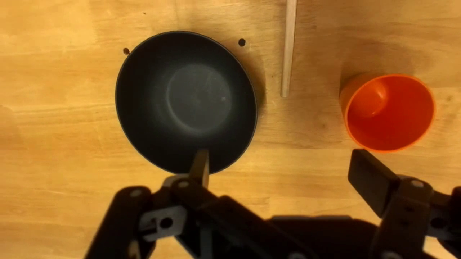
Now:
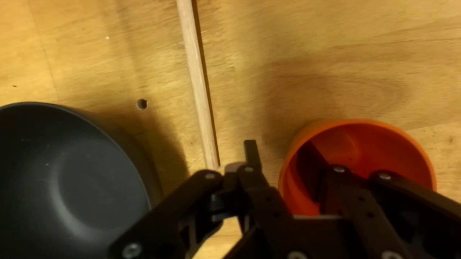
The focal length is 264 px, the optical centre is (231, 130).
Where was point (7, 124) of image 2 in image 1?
[155, 43]
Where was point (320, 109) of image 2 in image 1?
[369, 65]
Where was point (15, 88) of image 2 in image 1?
[144, 15]
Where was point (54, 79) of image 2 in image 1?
[177, 13]
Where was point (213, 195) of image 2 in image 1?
on the gripper
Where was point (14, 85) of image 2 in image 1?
[144, 13]
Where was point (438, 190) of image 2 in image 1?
[431, 130]
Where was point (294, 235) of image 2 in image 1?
on the gripper
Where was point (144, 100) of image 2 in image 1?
[244, 40]
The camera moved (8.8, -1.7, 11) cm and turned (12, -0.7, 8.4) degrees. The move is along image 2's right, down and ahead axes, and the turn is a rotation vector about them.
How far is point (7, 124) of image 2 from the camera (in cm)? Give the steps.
Match in image 1: (155, 43)
Lens distortion: small
Corrected for the turn = (155, 43) rotated by (-12, 0.7, -8.4) degrees = (154, 112)
Disparity in x = 154 - 7 = 147 px
Pixels from centre = 154 - 231 = -77 px
Depth = (focal length × move right - pixels from centre × move ahead) / disparity = (264 × 8.8 - (-77) × 11) / 147 = (2323.2 - (-847)) / 147 = 3170.2 / 147 = 21.6 cm
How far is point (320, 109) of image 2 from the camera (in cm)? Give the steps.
Match in image 1: (369, 65)
Lens distortion: small
Corrected for the turn = (369, 65) rotated by (-12, 0.7, -8.4) degrees = (361, 102)
Disparity in x = 361 - 320 = 41 px
Pixels from centre = 361 - 231 = 130 px
Depth = (focal length × move right - pixels from centre × move ahead) / disparity = (264 × 8.8 - 130 × 11) / 41 = (2323.2 - 1430) / 41 = 893.2 / 41 = 21.8 cm
